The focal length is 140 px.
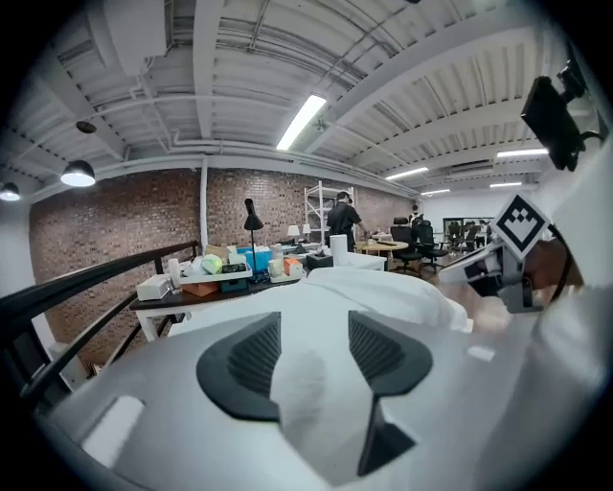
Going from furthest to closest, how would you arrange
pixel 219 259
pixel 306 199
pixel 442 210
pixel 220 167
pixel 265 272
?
pixel 442 210 > pixel 306 199 > pixel 220 167 > pixel 265 272 > pixel 219 259

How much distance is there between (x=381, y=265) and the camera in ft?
3.837

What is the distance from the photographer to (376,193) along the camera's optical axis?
4627 millimetres

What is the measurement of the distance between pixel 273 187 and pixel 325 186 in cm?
135.9

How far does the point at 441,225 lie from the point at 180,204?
8.012 meters

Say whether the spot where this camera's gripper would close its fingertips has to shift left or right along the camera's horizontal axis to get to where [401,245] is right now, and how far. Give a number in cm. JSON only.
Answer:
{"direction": "right", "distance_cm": 130.7}

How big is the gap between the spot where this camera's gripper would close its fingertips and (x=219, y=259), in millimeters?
833

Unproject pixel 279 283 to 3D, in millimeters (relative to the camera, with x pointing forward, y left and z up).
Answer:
(802, 176, -235)

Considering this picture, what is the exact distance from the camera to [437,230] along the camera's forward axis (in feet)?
15.736

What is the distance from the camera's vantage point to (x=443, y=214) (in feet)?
14.491

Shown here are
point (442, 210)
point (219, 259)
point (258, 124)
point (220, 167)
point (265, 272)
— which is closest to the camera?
point (219, 259)

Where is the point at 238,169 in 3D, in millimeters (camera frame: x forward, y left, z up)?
(2546, 1436, 1458)

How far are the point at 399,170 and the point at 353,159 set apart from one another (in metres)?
1.767

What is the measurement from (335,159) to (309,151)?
1.342m

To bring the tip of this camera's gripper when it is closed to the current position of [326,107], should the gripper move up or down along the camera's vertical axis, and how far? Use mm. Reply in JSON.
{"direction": "up", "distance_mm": 2176}

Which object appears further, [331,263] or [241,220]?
[241,220]

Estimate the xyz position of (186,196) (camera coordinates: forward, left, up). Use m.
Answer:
(2.115, 2.262, 0.845)

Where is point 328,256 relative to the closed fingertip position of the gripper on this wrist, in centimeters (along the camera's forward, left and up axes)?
(86.2, -11.3, -4.3)

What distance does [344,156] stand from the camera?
11.488ft

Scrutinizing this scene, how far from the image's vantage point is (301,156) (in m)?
2.755

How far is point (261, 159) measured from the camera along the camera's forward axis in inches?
107.30

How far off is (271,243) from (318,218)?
50.21 inches

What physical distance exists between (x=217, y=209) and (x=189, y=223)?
596 millimetres

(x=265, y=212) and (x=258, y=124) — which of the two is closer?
(x=258, y=124)

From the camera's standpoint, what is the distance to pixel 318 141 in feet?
7.488

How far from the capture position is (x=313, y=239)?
132.91 inches
